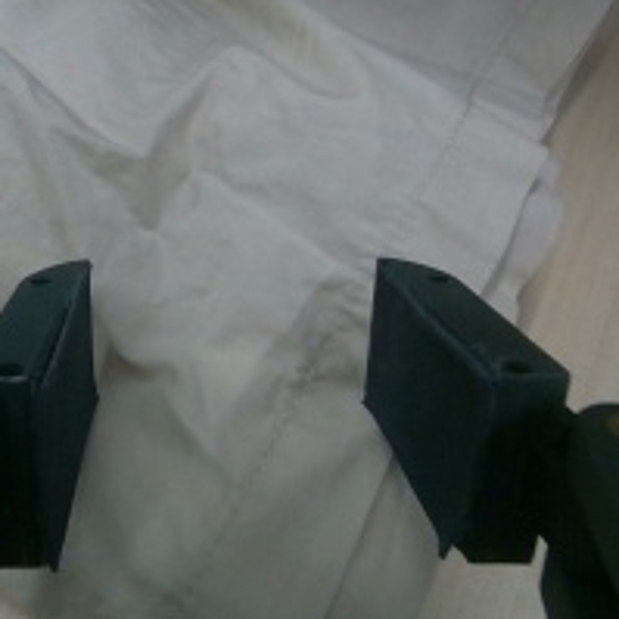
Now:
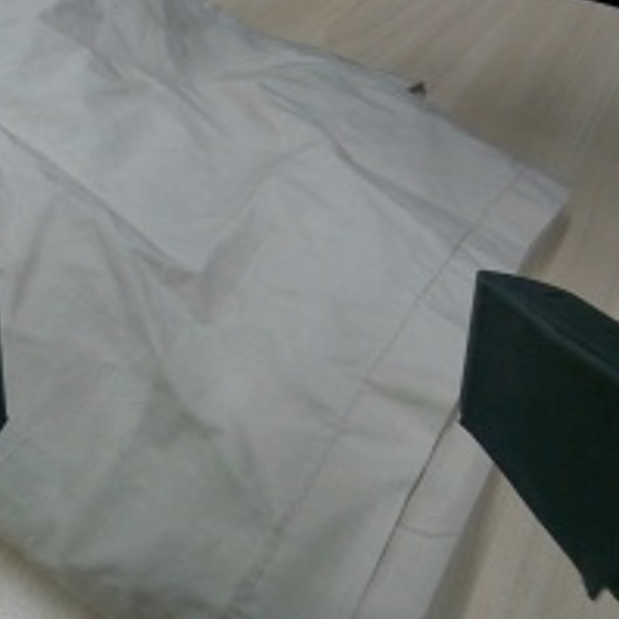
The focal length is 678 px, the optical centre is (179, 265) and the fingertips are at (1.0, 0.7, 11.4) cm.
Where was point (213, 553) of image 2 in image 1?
[158, 516]
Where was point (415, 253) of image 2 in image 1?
[419, 118]
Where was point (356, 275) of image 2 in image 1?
[341, 159]
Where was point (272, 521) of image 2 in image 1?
[232, 475]
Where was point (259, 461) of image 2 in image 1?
[215, 405]
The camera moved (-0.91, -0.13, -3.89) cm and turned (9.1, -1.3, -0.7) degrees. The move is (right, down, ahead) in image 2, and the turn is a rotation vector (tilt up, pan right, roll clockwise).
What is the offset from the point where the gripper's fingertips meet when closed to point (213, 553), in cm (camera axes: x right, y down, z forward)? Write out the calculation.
In image 1: (158, 516)
Lens distortion: small
Corrected for the turn = (158, 516) rotated by (-9.1, 1.3, 0.7) degrees = (168, 647)
Shift in y = 647 - 553 = 94 px
Pixels from centre = 647 - 265 = 382 px
Depth = (focal length × move down - pixels from centre × move ahead) / shift = (678 × (-0.13) - 382 × (-3.89)) / 94 = (-88.14 - (-1485.98)) / 94 = 1397.84 / 94 = 14.9 cm
Right of the camera = (x - centre x) × depth / focal length = (213 - 179) × 14.9 / 678 = 0.7 cm
Down from the camera = (y - centre y) × depth / focal length = (553 - 265) × 14.9 / 678 = 6.3 cm
From the fingertips = (right, down, depth) - fingertips = (0.7, 6.3, 14.9) - (1.0, 0.7, 11.4) = (-0.3, 5.6, 3.5) cm
Would the fingertips close on that exact spot? no
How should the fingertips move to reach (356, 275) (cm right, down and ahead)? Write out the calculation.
In image 1: (341, 159)
Lens distortion: small
Corrected for the turn = (341, 159) rotated by (-9.1, 1.3, 0.7) degrees = (356, 269)
Shift in y = 269 - 275 = -6 px, too small to triangulate
Depth ≈ 19.0 cm
Right of the camera = (x - centre x) × depth / focal length = (356 - 179) × 19.0 / 678 = 5.0 cm
Down from the camera = (y - centre y) × depth / focal length = (275 - 265) × 19.0 / 678 = 0.3 cm
From the fingertips = (right, down, depth) - fingertips = (5.0, 0.3, 19.0) - (1.0, 0.7, 11.4) = (4.0, -0.4, 7.6) cm
Would the fingertips close on that exact spot? no
